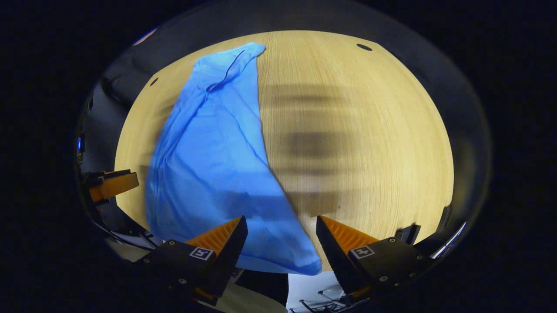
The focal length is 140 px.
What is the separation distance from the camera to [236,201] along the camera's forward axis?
0.160m

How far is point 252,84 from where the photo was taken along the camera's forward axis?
20.9 centimetres

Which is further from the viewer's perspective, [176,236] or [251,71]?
[251,71]

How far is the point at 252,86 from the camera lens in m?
0.208

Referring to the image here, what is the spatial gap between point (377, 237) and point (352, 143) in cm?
16.0

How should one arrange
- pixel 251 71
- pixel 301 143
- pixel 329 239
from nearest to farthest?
pixel 329 239 < pixel 301 143 < pixel 251 71

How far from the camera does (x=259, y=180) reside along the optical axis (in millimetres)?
164

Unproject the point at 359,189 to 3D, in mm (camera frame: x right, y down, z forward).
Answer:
(102, 42, 153)

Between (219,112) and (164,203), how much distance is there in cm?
19.6

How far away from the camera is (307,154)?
0.173 m

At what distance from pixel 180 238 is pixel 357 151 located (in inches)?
12.07

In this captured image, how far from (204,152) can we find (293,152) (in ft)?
0.411

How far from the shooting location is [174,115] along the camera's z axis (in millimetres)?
186

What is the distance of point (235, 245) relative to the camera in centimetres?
9.9

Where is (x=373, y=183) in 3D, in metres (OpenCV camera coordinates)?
(0.123, 0.035, 0.151)

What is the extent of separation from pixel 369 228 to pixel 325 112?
196 millimetres

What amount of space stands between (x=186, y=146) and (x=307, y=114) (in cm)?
19.3

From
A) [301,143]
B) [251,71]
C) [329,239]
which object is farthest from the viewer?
[251,71]

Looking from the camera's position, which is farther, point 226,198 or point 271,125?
point 271,125

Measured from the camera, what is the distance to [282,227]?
0.488 feet

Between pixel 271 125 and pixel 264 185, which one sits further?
pixel 271 125

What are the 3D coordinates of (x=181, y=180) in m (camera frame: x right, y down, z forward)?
(-0.148, 0.035, 0.171)

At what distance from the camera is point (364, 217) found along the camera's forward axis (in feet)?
0.471
